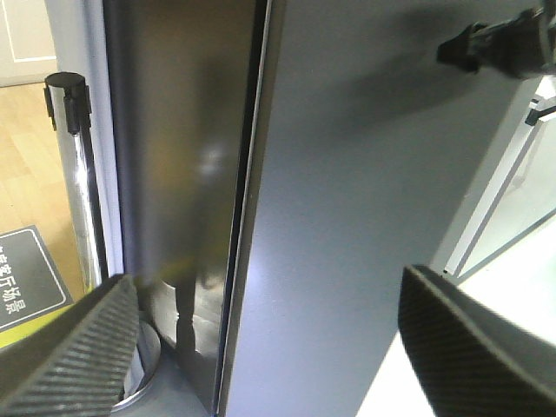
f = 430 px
Q: how much further does the gripper need to advance to be level with the fridge at <290, 151>
Roughly is fine.
A: 36 centimeters
Q: Is the gripper's aim off the fridge at <290, 151> by no more than 3 centimeters? Reply YES or NO.
A: NO
